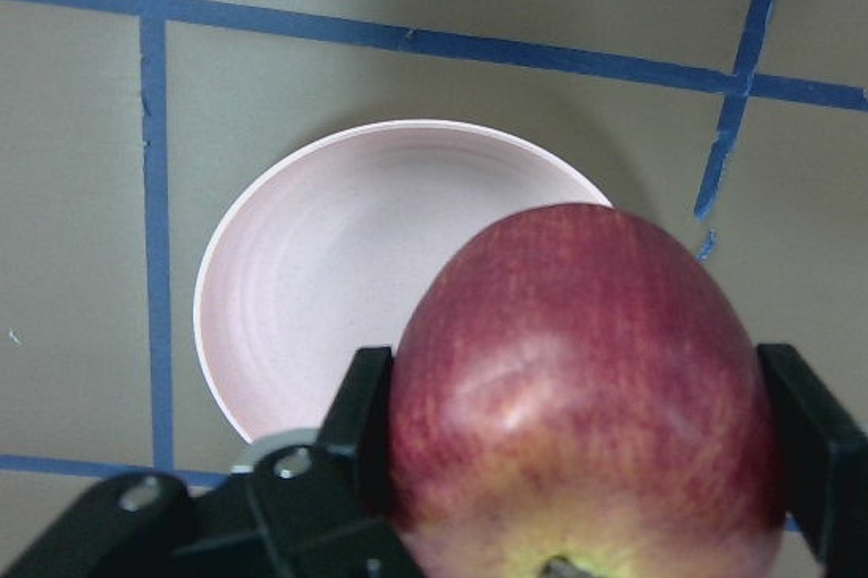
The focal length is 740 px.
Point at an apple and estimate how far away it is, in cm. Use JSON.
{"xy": [582, 429], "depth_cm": 11.3}
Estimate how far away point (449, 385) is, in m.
0.121
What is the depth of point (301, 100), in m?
0.306
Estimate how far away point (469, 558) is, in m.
0.117
